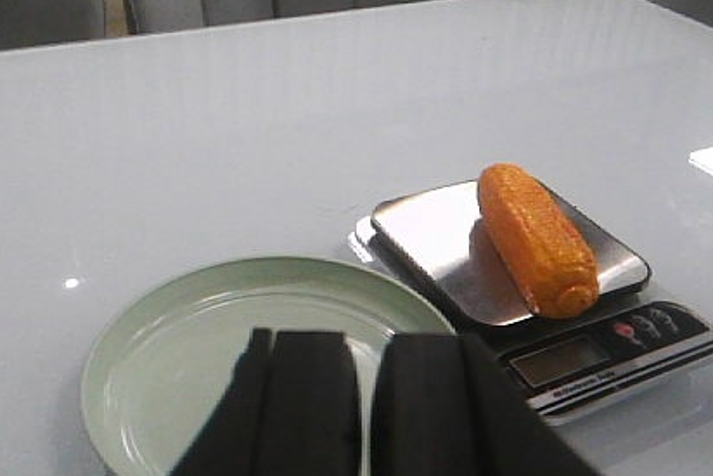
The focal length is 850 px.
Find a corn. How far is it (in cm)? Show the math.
Pixel: (549, 258)
Endpoints: (502, 258), (570, 220)
Size in the image = sqrt((570 - 502)^2 + (258 - 220)^2) = 78 px
Real size: about 4.5 cm
Depth = focal length * real size / size in the image = 850 * 4.5 / 78 = 49.0 cm
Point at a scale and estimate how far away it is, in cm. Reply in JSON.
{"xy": [571, 366], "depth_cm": 46.4}
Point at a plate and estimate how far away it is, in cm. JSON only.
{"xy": [156, 374], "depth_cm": 45.6}
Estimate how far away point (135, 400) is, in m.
0.438
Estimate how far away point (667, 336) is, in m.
0.491
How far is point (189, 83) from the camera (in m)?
0.809
